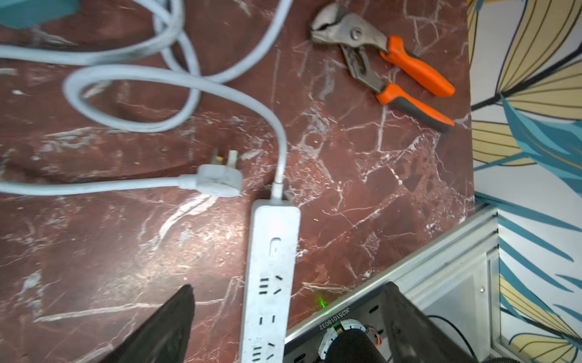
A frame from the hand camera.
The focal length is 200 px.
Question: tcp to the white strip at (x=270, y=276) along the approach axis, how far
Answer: 73 mm

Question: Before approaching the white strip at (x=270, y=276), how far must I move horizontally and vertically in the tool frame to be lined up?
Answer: left: 16 mm, down: 78 mm

